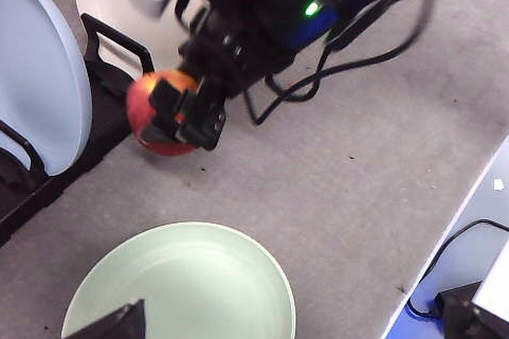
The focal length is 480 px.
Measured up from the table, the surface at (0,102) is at six centimetres.
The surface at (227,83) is seventeen centimetres above the table.
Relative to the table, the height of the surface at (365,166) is zero centimetres.
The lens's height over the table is forty-four centimetres.
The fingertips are thirty-one centimetres off the table.
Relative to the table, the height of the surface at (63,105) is nine centimetres.
